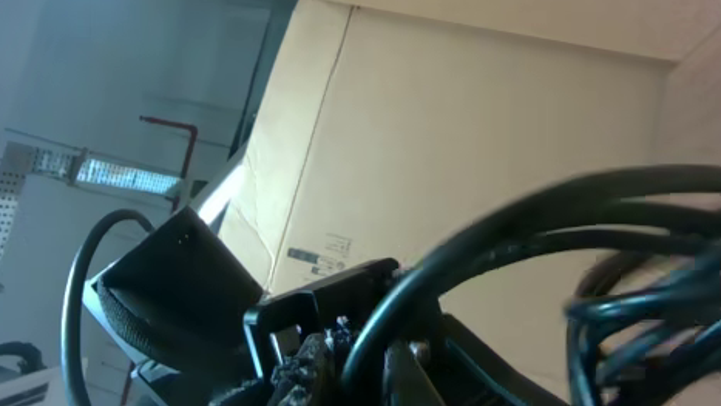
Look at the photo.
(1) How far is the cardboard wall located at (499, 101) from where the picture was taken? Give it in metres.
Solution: Approximately 0.980 metres.
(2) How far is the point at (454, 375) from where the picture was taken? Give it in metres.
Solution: Approximately 0.168 metres.
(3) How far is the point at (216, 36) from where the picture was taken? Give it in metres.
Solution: Approximately 3.438 metres.
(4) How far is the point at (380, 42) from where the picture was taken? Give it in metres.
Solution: Approximately 1.054 metres.
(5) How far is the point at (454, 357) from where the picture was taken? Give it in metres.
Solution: Approximately 0.170 metres.
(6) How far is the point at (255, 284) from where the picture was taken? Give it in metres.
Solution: Approximately 0.249 metres.
